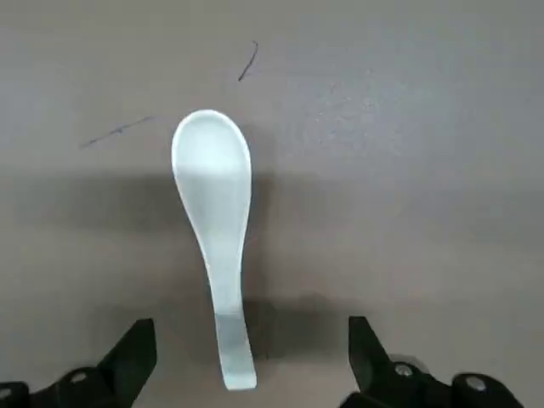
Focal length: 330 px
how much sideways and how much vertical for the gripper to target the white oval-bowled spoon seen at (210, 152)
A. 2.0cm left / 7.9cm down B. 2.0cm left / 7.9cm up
B

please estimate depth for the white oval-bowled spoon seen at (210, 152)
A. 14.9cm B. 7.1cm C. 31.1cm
A

